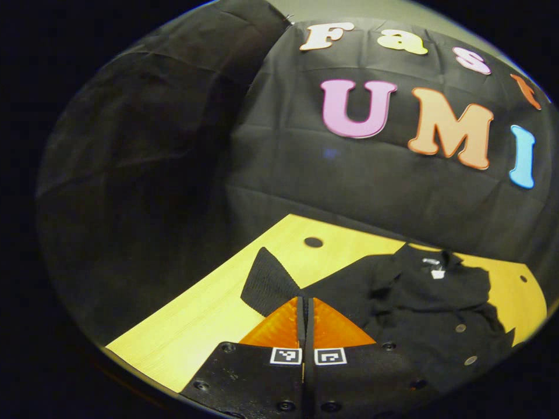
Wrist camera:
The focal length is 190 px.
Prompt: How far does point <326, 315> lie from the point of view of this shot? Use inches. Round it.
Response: Roughly 4 inches.

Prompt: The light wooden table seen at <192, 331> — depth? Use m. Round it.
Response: The light wooden table seen at <192, 331> sits about 0.19 meters away.

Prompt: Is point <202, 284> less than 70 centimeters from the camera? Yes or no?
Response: Yes.

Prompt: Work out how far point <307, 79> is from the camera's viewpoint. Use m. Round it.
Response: 0.62 meters, roughly.

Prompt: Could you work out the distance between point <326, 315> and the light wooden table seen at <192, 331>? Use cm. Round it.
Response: About 23 centimeters apart.

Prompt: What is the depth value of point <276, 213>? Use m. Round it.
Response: 0.87 meters from the camera.

